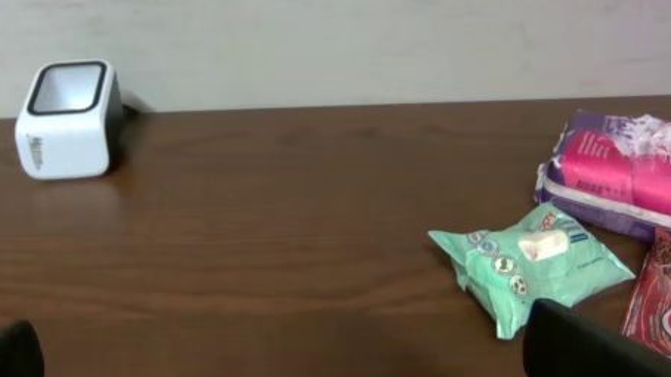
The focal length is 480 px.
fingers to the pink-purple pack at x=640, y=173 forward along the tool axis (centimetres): 25.4
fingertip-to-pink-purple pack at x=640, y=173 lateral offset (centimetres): right: 27.4
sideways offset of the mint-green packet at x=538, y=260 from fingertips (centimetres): right: 17.1
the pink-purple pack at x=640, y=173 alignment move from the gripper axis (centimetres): right: 27.4; down: 7.3
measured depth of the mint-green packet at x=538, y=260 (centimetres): 30.6
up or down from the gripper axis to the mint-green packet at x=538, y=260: down
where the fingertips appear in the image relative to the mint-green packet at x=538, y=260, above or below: below
